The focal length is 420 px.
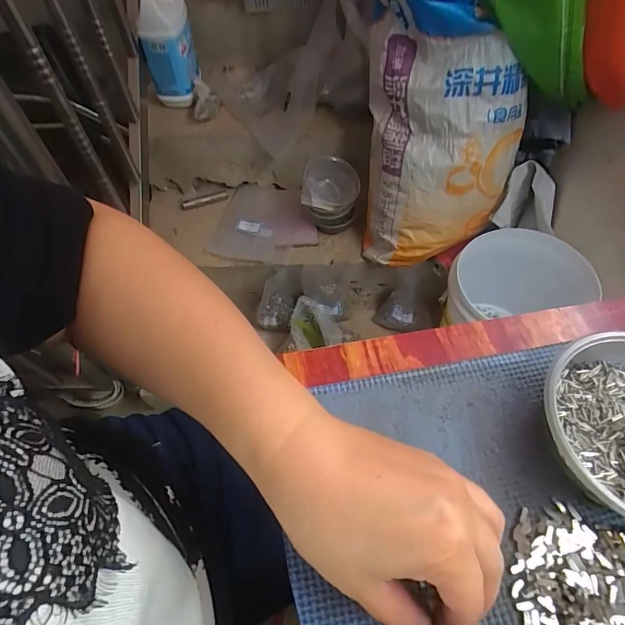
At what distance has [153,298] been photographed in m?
0.243

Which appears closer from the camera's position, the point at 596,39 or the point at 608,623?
the point at 608,623

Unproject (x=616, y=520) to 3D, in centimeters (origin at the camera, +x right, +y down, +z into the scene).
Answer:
(18.2, 12.5, 25.1)

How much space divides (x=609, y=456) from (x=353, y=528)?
0.171 m

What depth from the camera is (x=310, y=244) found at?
1041mm

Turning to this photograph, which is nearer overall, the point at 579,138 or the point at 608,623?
the point at 608,623

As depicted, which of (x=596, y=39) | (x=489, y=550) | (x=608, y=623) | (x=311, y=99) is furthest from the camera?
(x=311, y=99)

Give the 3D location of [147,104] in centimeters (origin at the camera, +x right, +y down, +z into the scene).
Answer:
(-41.7, -52.7, 105.9)

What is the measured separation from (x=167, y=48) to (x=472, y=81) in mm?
690

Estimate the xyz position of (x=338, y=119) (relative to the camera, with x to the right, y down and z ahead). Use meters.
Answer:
(0.065, -0.481, 1.040)

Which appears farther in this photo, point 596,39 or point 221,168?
point 221,168

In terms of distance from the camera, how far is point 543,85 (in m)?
0.737

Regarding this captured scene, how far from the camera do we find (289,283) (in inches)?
42.10

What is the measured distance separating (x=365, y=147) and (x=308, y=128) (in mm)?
145

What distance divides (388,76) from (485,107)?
0.599 ft

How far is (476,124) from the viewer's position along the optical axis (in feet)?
2.456

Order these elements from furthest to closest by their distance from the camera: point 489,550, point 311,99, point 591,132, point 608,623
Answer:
1. point 311,99
2. point 591,132
3. point 608,623
4. point 489,550

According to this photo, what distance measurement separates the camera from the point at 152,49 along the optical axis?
0.971 m

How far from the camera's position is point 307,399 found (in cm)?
21.8

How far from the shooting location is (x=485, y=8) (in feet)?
2.211

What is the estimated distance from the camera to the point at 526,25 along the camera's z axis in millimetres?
641

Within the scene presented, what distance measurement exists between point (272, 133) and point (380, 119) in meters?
0.332

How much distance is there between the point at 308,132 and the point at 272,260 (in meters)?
0.321
